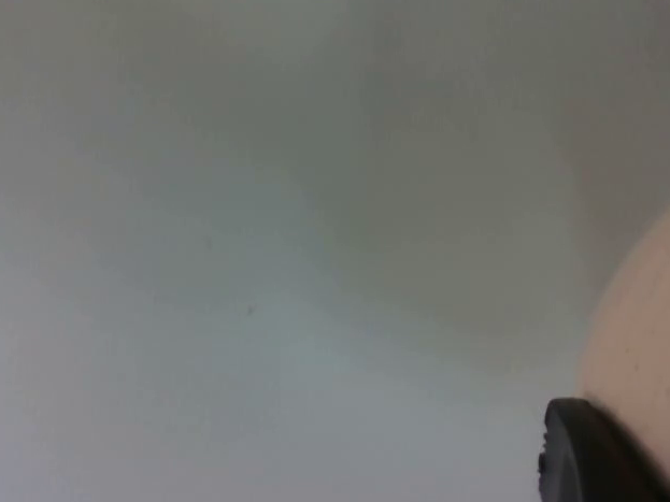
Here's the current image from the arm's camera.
- point 478,295 depth from viewpoint (centimetres): 21.8
- depth to point 328,24 (centimetres): 19.1
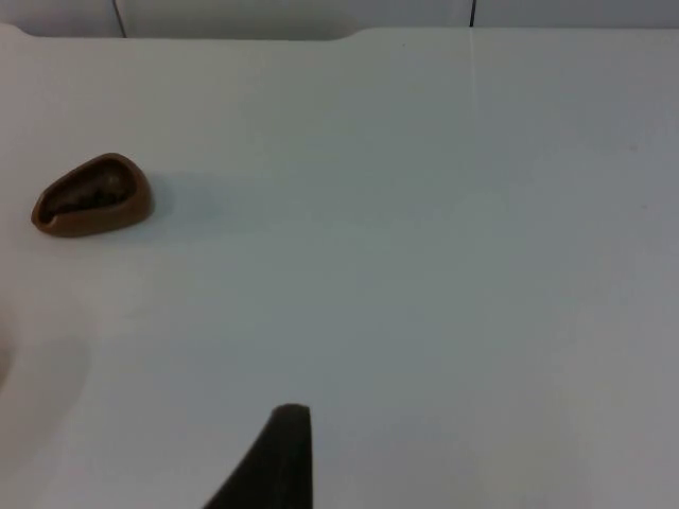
- point 288,372 depth from viewpoint (centimetres): 44.1
- depth to point 632,104 (centimetres): 62.1
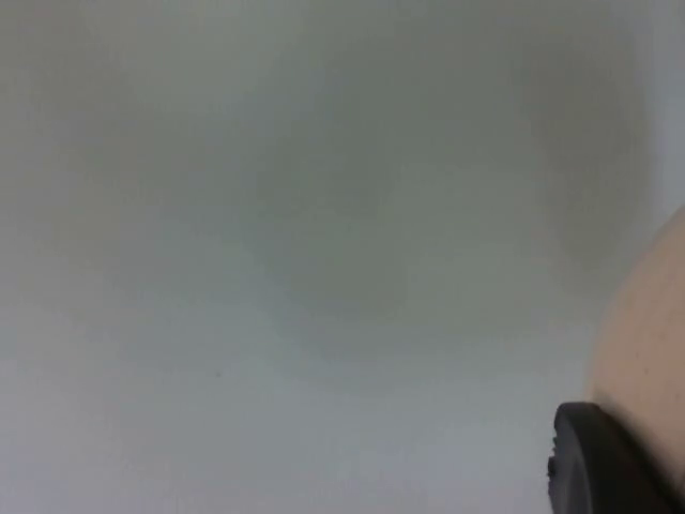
- point 373,292 depth from viewpoint (centimetres): 22.8
- depth to point 632,254 (centimetres): 24.2
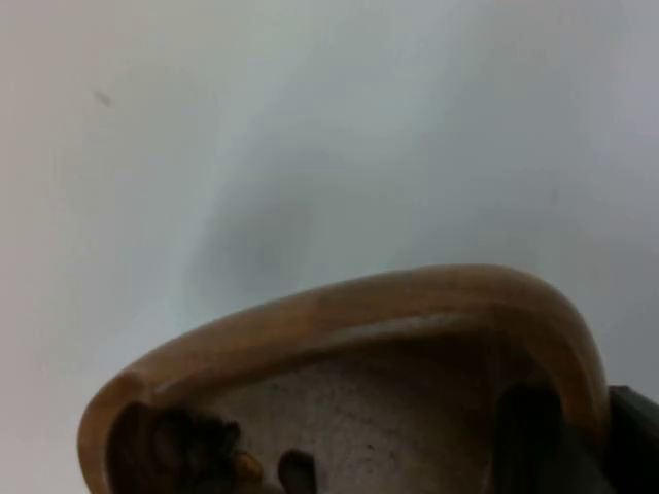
- point 644,170 depth from viewpoint (centimetres): 19.1
- depth to point 551,94 (centimetres): 19.3
